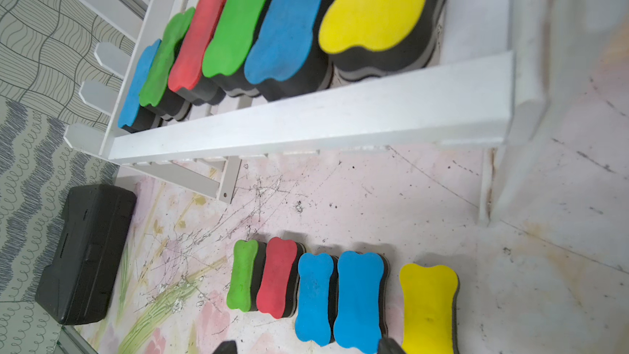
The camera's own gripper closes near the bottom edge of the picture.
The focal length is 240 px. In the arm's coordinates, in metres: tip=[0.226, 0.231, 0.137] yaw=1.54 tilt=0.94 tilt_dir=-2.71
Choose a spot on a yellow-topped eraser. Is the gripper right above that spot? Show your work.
Yellow-topped eraser: pixel (428, 320)
Going straight down, the gripper lands at: (381, 331)
Error right in the picture ≈ 0.033 m
Error up in the picture ≈ 0.008 m
Picture right, in the arm's axes = (cos(yaw), sin(yaw)) = (cos(1.54), sin(1.54)) = (0.031, 1.000)
Picture up, in the arm's axes = (-sin(yaw), cos(yaw)) = (-1.000, 0.031)
Move = error right · picture right + error up · picture up = 0.033 · (0.031, 1.000) + 0.008 · (-1.000, 0.031) = (-0.007, 0.033) m
Target = tip + move = (0.226, 0.231) + (-0.007, 0.033) = (0.219, 0.264) m
Distance to move = √((-0.007)² + 0.033²) = 0.034 m
Lined up (within 0.02 m)? 0.034 ≥ 0.02, so no
